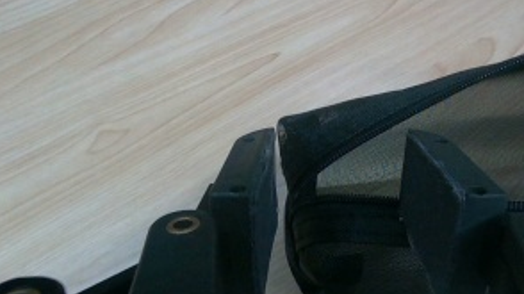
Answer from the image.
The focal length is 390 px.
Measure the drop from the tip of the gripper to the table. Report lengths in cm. The drop is 6.7 cm.
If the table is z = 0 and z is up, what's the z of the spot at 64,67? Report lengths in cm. It's 0.0 cm up.
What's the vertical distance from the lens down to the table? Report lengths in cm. It's 16.9 cm up.
